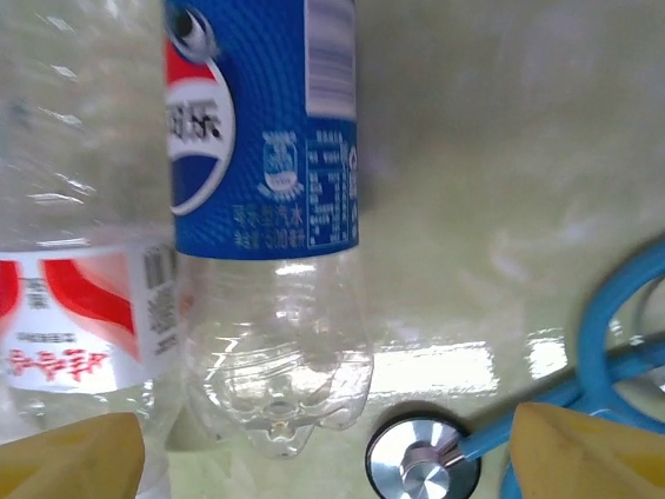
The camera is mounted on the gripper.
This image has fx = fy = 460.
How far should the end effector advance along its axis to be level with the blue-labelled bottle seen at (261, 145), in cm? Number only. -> 5.4
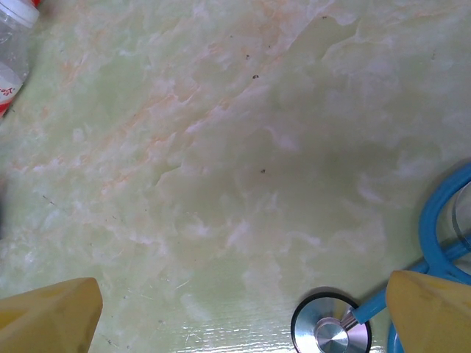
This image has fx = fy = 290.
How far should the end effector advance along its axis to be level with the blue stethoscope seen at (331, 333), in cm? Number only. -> 4.2
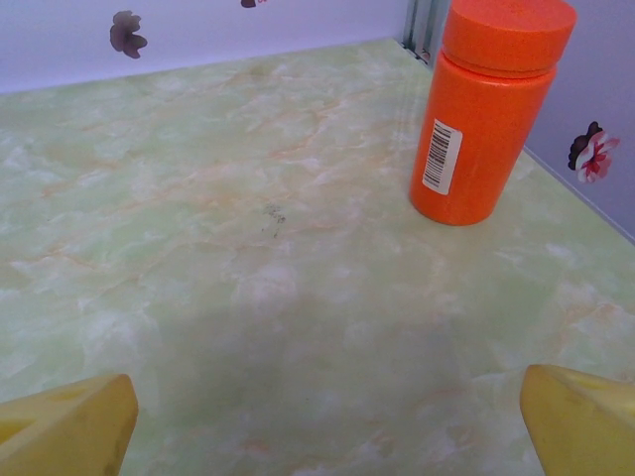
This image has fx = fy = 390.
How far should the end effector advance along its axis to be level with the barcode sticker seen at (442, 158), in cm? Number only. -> 12.7
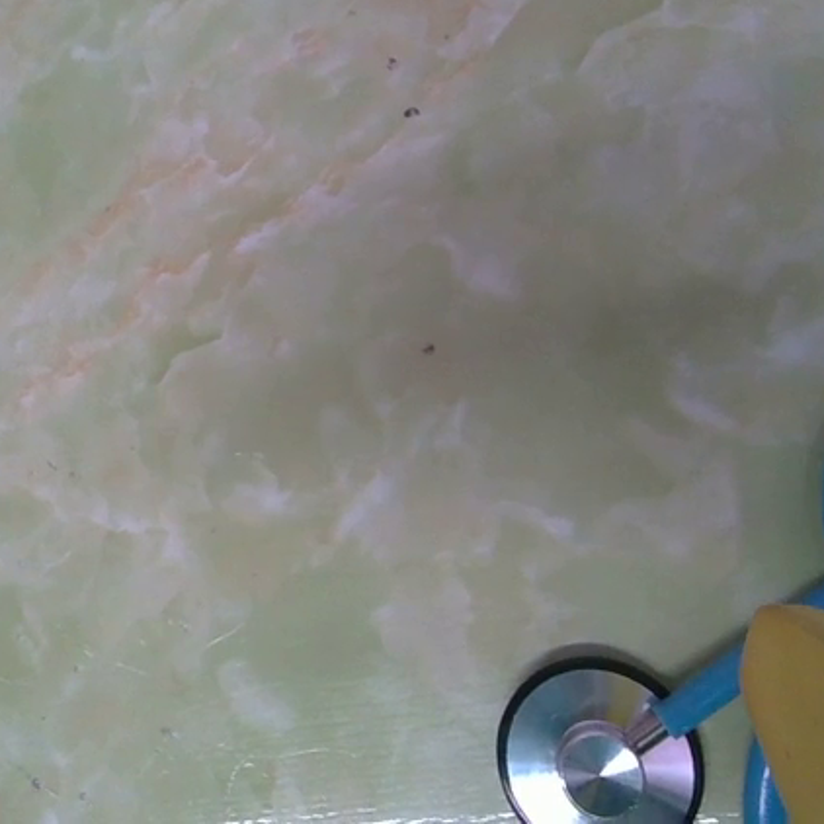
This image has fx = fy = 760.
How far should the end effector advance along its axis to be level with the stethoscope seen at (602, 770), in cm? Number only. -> 4.7
